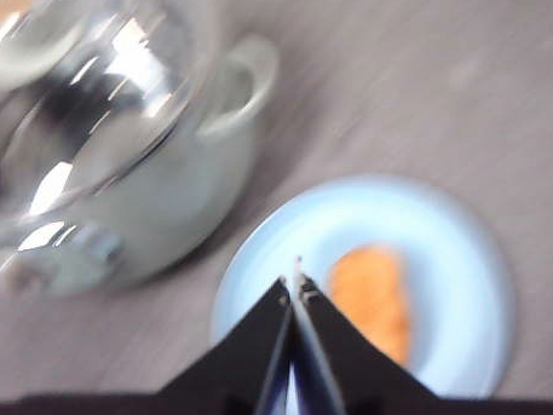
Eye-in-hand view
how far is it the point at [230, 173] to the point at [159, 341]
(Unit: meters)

roughly 0.141 meters

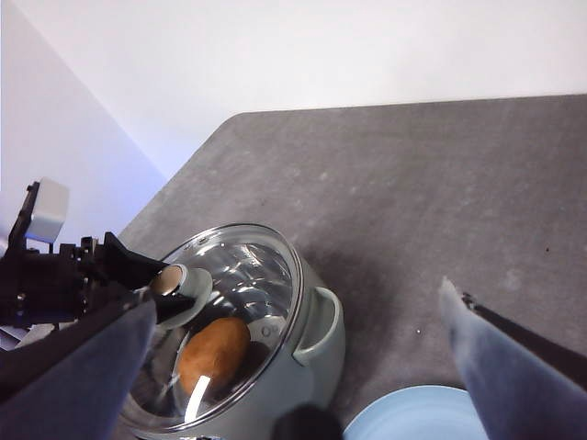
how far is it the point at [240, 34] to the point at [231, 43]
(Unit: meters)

roughly 0.043 meters

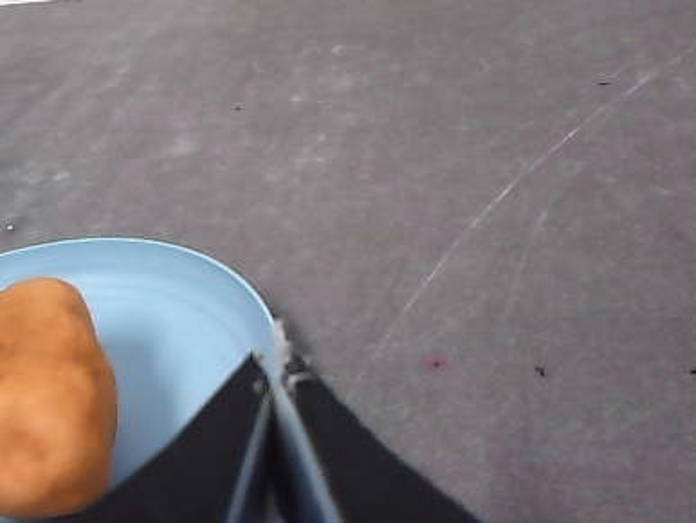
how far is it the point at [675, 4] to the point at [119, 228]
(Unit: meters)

roughly 0.413 meters

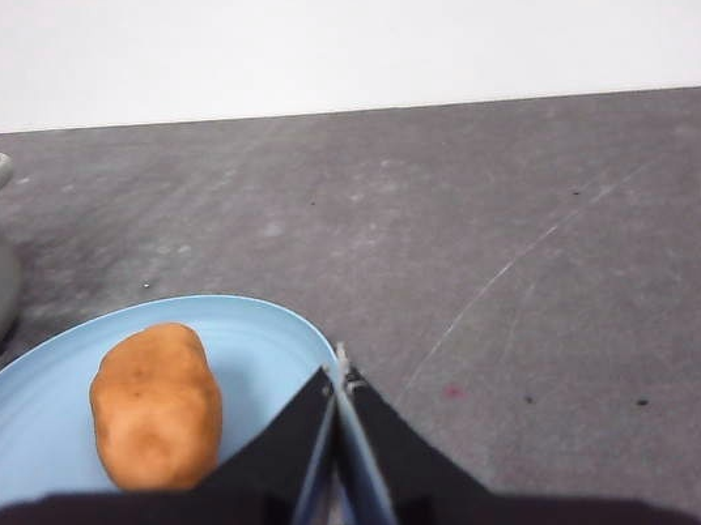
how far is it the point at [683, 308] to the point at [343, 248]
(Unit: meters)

roughly 0.229 meters

